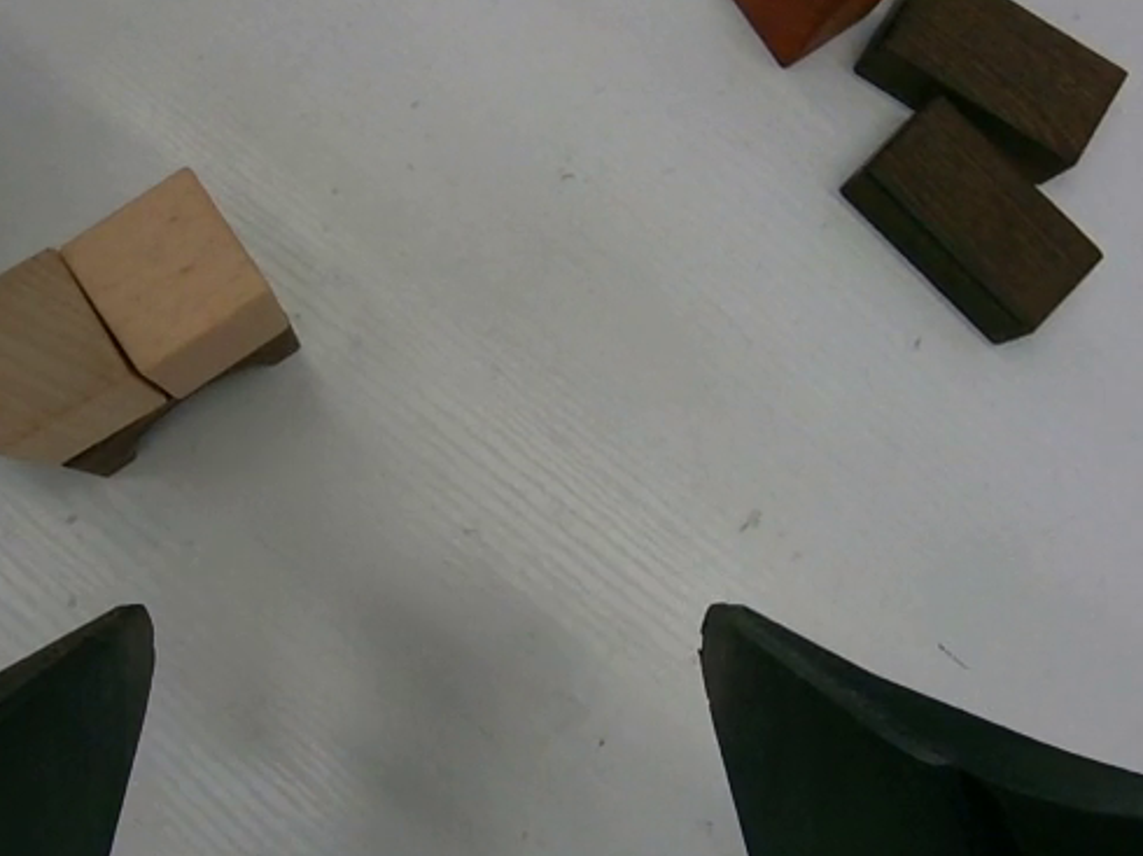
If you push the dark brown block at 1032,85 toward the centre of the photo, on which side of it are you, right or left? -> right
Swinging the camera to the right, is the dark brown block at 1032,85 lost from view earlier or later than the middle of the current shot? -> later
